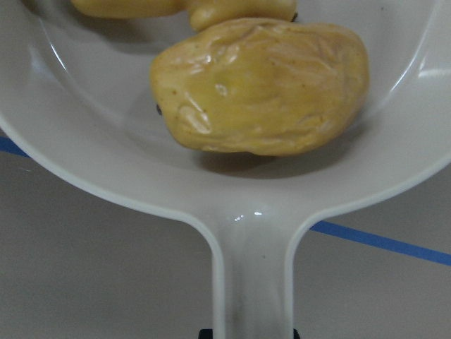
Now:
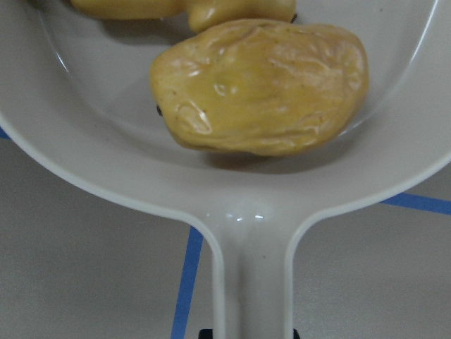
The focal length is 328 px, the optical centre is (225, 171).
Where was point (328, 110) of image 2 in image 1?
moved
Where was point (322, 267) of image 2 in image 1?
[339, 301]
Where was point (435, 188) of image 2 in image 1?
[431, 241]
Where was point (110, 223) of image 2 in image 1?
[171, 251]
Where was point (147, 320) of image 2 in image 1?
out of view
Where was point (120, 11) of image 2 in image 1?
moved
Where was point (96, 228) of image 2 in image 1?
[159, 254]
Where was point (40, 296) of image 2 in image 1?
[100, 311]
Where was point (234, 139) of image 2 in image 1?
moved
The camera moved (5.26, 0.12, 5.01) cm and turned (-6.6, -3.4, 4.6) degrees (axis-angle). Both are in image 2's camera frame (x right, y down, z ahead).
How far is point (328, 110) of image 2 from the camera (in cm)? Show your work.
In image 1: it moved, so can't triangulate
Depth ≈ 12.7 cm
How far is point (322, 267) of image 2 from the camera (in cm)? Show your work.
In image 1: (339, 301)
Lens distortion: small
Without the rotation = (339, 301) rotated by (6.6, 3.4, -4.6) degrees = (365, 251)
Disparity in x = 365 - 322 = 43 px
Pixels from centre = 365 - 225 = 140 px
Depth = (focal length × move right - pixels from centre × move ahead) / disparity = (328 × 5.26 - 140 × 5.01) / 43 = (1725.28 - 701.4) / 43 = 1023.88 / 43 = 23.8 cm
